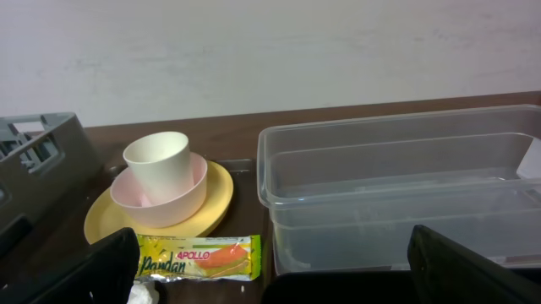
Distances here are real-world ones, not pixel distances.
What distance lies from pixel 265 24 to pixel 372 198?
43.4 centimetres

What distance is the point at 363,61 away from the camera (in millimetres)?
557

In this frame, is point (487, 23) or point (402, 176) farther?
point (487, 23)

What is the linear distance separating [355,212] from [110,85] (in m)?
0.594

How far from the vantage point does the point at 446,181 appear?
352 millimetres

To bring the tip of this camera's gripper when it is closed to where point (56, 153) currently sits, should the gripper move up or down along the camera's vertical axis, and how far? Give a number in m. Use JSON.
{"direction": "up", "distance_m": 0.031}

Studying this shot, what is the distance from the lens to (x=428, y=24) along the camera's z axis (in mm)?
520

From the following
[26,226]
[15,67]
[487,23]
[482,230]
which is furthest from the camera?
[15,67]

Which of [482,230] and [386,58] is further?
[386,58]

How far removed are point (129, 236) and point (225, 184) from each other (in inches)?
11.27

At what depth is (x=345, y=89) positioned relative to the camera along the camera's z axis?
58.7 centimetres

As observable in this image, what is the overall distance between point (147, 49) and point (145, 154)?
0.314 meters

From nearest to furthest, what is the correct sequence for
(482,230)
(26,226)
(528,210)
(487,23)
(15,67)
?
1. (528,210)
2. (482,230)
3. (26,226)
4. (487,23)
5. (15,67)

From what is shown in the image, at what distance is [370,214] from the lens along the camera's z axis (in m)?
0.218

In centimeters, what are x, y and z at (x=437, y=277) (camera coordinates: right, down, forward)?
(4.7, 3.5, 7.6)

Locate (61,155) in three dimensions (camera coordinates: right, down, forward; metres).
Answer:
(-0.304, 0.007, 0.399)

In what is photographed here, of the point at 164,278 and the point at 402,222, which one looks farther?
the point at 164,278

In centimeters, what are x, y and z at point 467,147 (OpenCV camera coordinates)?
(24.3, -0.4, 33.2)

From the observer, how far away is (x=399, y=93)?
0.588m

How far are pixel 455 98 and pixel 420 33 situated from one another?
0.547 ft

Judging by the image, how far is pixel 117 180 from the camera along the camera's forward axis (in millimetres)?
343

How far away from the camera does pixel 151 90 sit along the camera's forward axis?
59.9 cm

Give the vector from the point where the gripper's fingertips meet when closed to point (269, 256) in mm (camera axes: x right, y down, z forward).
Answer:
(1, 72, 182)

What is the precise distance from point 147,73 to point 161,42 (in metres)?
0.074

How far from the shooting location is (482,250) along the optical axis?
24.9 centimetres

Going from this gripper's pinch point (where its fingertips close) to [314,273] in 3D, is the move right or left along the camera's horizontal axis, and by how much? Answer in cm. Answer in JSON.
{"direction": "right", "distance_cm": 3.7}

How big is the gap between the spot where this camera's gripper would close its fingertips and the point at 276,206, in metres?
0.116
